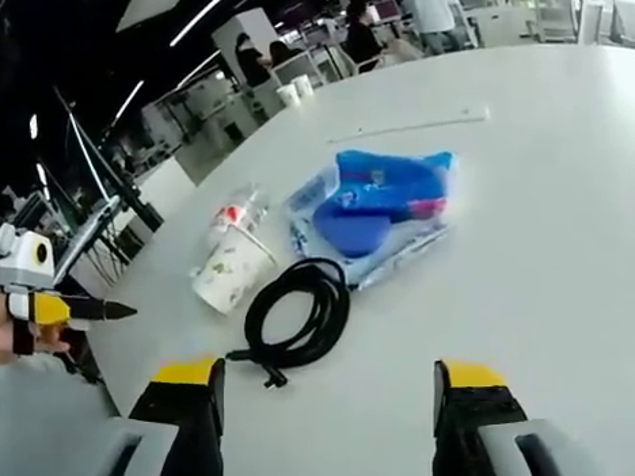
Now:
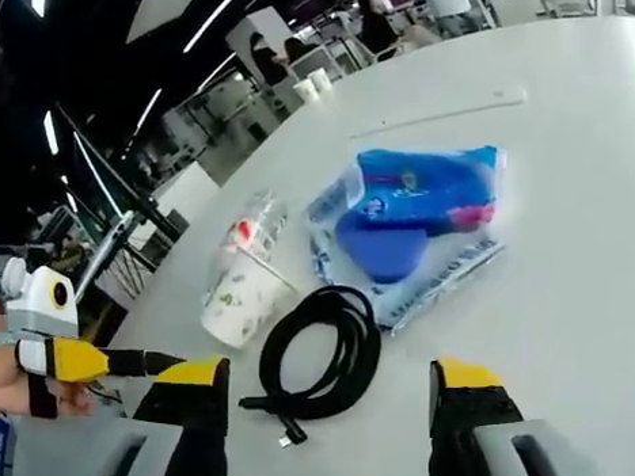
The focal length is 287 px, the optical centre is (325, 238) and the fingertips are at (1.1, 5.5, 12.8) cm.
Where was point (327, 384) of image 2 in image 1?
[304, 336]
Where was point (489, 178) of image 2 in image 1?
[443, 177]
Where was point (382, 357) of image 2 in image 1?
[351, 311]
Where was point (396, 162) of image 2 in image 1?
[369, 161]
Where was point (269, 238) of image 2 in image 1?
[253, 222]
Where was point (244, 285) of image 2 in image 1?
[235, 256]
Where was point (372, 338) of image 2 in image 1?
[343, 298]
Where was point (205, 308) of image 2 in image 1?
[197, 277]
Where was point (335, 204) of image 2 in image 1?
[313, 196]
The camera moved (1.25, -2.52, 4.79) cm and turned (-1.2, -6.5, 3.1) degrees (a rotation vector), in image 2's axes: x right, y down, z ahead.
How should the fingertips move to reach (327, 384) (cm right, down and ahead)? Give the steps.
Same point in image 1: (304, 336)
Lens distortion: too large to triangulate
Depth by eye: about 17.8 cm
Right of the camera: about 0.2 cm
Down from the camera: about 10.0 cm
From the fingertips = (right, down, depth) - fingertips = (0.2, 10.0, 17.8) - (1.1, 5.5, 12.8) = (-0.9, 4.5, 5.0) cm
Between the fingers? no
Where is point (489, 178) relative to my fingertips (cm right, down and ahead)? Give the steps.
Same point in image 1: (443, 177)
Lens distortion: too large to triangulate
Depth by eye: about 20.0 cm
Right of the camera: about 13.1 cm
Down from the camera: about -4.8 cm
From the fingertips = (right, down, depth) - fingertips = (13.1, -4.8, 20.0) - (1.1, 5.5, 12.8) = (12.0, -10.3, 7.2) cm
Between the fingers? no
